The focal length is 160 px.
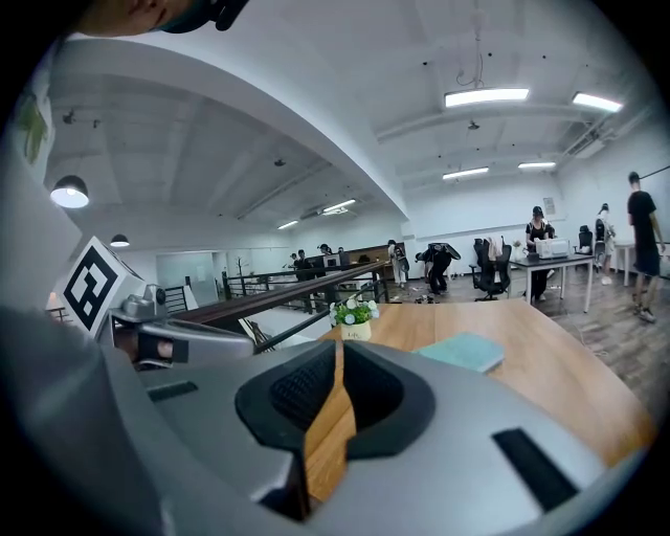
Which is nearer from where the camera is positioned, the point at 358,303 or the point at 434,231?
the point at 358,303

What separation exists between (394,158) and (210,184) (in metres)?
4.689

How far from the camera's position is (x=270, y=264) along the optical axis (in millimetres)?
5526

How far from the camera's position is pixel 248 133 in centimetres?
199.4

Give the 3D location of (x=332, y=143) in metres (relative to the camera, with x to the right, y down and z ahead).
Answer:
(-0.078, -1.102, 1.236)

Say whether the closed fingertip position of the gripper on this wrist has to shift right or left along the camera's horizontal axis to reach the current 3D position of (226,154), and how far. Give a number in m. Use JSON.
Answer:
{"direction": "left", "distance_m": 2.227}

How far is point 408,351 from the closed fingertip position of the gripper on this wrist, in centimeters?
50.4

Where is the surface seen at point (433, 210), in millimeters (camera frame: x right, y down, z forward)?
(3148, -1804, 4737)

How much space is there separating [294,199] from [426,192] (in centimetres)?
448.3

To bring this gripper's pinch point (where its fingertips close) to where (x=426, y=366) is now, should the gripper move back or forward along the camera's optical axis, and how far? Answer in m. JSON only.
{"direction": "back", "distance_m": 0.045}

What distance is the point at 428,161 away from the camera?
3558 millimetres

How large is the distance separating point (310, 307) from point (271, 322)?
0.916 meters

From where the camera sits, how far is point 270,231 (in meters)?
5.846

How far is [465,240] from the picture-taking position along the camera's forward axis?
14.035 ft

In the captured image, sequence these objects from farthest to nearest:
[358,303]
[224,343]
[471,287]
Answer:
1. [471,287]
2. [358,303]
3. [224,343]

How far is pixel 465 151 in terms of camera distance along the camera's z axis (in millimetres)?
2875

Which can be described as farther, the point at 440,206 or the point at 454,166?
the point at 440,206

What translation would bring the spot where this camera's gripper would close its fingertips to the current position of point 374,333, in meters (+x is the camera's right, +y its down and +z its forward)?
(0.154, 0.252, 0.545)

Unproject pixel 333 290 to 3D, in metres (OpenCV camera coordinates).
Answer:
(-0.053, 0.190, 1.122)

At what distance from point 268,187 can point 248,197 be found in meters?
0.812

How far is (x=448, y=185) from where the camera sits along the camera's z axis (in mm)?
4363

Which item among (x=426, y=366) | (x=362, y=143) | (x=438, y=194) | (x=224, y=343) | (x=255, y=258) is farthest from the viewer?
(x=255, y=258)

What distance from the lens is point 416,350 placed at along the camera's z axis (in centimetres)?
47.0

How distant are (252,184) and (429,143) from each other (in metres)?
4.505

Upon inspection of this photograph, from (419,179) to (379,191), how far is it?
3.053m

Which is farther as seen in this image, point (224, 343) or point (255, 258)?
point (255, 258)

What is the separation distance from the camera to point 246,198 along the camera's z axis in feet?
13.839
